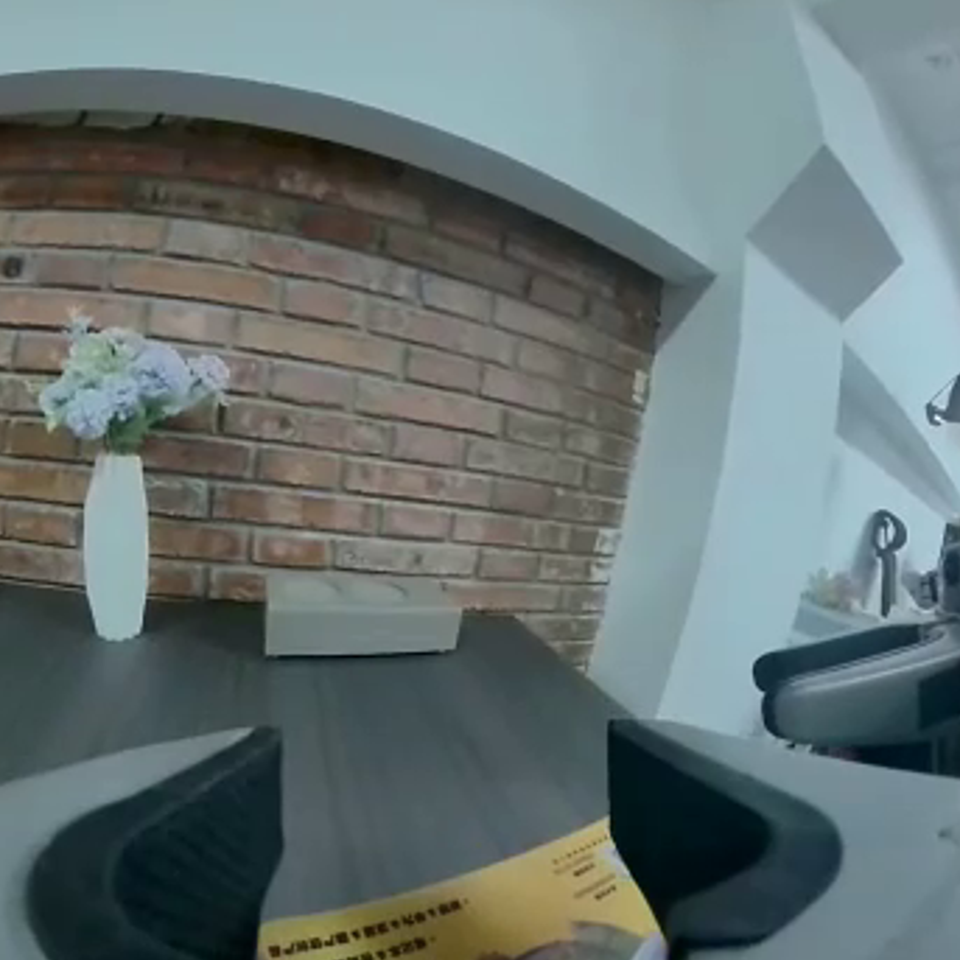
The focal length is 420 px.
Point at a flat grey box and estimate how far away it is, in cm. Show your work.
Position in the image: (362, 628)
Endpoints: (267, 614), (460, 614)
Size in the image = 460 − 267 = 193 px
True size ≈ 23.5 cm
Distance = focal length × true size / size in the image = 420 × 23.5 / 193 = 51.1 cm
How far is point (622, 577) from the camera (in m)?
0.79
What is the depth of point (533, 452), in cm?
69.9
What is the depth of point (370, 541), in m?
0.63
